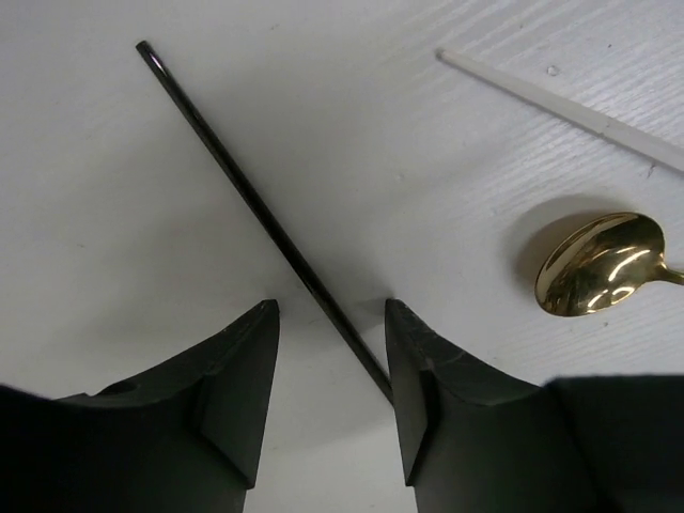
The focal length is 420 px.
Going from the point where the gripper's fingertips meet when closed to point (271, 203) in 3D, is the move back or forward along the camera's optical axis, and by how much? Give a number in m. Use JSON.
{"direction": "back", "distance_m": 0.019}

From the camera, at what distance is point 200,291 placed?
5.84 inches

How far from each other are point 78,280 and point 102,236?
2.2 cm

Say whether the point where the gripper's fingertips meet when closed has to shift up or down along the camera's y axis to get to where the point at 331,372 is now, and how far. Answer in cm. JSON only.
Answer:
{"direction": "down", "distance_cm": 2.8}

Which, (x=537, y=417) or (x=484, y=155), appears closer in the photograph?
(x=537, y=417)

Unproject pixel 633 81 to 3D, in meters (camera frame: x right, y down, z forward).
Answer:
(0.077, -0.048, 0.110)

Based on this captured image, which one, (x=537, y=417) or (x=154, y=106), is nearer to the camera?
(x=537, y=417)

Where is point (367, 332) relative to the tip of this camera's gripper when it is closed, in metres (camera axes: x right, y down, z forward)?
(0.014, 0.010, 0.007)

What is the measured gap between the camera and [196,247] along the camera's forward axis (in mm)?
139

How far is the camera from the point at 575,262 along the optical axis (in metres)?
0.127

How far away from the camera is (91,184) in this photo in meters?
0.128

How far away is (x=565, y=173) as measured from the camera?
0.124 metres

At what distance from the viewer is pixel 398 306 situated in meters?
0.134

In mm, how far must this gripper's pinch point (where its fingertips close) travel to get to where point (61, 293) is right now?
97

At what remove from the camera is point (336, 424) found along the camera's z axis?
0.184 metres

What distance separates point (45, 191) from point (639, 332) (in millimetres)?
211

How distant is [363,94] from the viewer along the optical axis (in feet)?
0.372

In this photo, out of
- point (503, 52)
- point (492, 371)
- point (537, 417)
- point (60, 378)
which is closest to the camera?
point (537, 417)

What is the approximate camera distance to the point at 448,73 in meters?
0.110

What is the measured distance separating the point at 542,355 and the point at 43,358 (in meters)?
0.198

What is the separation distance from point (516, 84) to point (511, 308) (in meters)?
0.076

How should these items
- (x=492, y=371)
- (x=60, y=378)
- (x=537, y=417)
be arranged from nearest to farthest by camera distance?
1. (x=537, y=417)
2. (x=492, y=371)
3. (x=60, y=378)

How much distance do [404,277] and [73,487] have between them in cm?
11.2

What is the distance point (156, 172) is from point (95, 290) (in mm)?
54

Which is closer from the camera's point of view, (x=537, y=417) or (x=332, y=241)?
(x=537, y=417)

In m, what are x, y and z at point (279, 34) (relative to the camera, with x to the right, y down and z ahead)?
(-0.017, -0.058, 0.106)

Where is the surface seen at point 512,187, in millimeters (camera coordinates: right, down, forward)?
(51, -23, 126)
